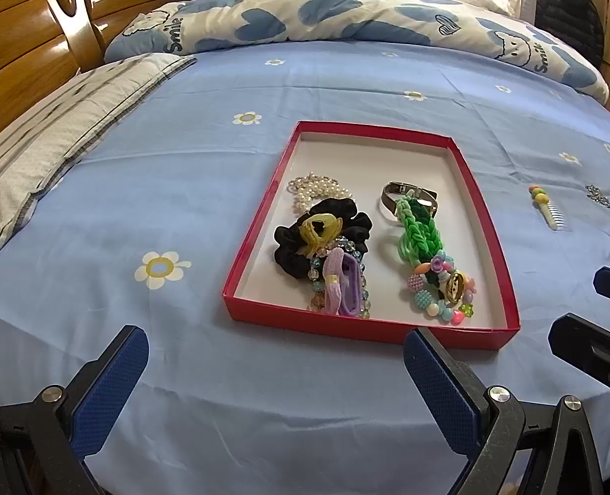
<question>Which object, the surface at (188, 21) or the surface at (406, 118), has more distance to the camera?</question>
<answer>the surface at (188, 21)</answer>
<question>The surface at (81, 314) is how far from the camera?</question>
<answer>8.2 inches</answer>
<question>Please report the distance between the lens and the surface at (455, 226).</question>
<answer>11.1 inches</answer>
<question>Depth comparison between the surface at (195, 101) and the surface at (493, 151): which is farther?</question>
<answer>the surface at (195, 101)</answer>
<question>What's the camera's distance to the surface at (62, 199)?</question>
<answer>12.9 inches</answer>
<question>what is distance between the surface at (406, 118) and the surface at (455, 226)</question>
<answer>9.7 inches</answer>
